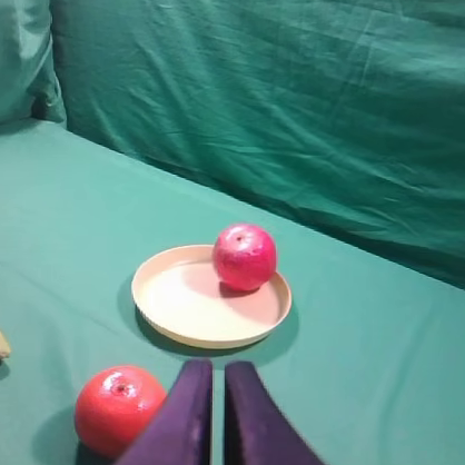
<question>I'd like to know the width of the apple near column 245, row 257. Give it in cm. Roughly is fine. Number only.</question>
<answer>8</answer>
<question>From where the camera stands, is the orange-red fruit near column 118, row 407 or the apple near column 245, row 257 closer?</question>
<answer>orange-red fruit</answer>
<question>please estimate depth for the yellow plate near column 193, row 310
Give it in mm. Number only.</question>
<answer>647</answer>
